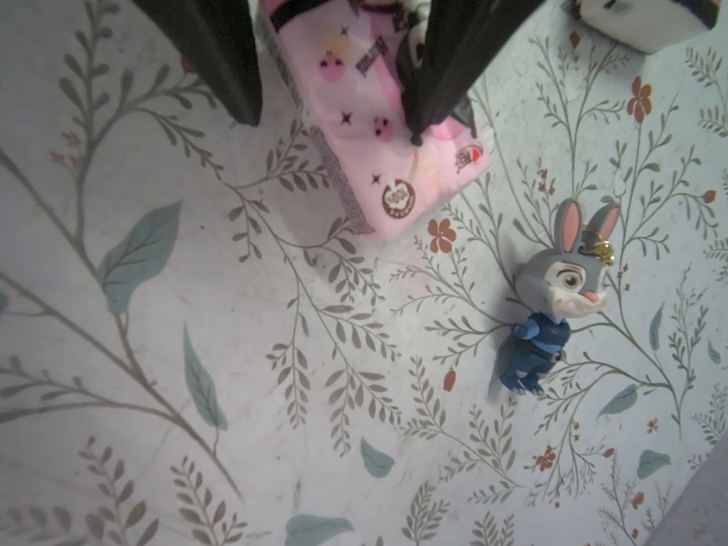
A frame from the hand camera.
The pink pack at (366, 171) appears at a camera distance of 9 centimetres.
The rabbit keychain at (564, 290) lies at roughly 13 centimetres from the camera.
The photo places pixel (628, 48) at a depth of 16 centimetres.
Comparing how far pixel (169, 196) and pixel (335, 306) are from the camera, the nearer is pixel (169, 196).
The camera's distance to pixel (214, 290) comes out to 11 centimetres.
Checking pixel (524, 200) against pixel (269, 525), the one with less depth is pixel (269, 525).
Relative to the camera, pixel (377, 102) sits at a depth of 9 centimetres.
